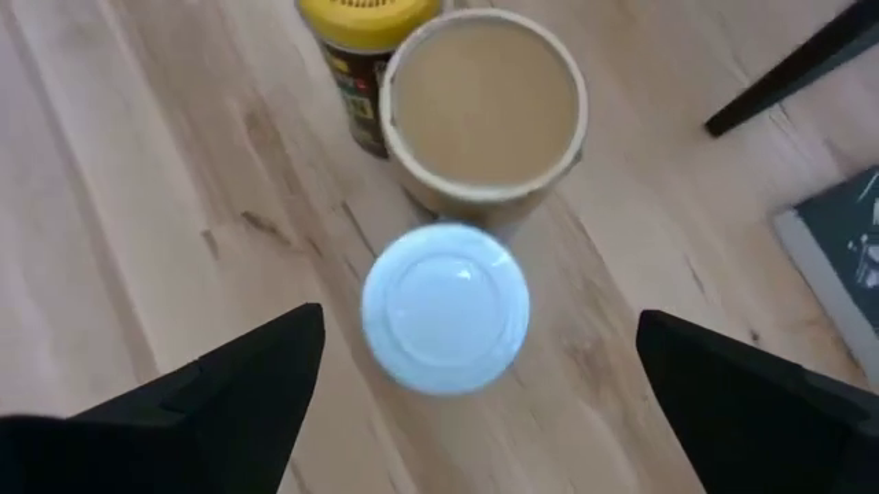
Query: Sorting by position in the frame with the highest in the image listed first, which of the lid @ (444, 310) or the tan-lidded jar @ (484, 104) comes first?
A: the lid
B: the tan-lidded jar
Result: B
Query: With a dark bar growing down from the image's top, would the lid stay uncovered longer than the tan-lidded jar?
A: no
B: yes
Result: B
